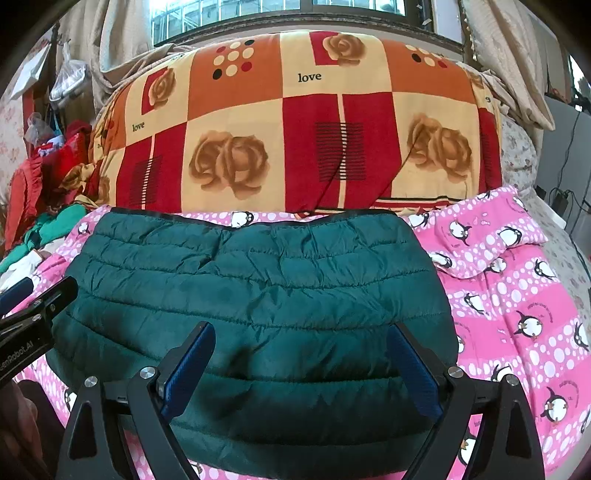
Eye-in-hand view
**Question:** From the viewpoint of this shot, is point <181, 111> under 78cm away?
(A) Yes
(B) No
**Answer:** (A) Yes

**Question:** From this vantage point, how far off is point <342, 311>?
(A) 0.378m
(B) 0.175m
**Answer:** (B) 0.175m

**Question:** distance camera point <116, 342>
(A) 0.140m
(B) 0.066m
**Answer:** (A) 0.140m

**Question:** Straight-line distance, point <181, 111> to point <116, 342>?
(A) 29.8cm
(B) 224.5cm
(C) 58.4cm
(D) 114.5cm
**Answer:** (C) 58.4cm

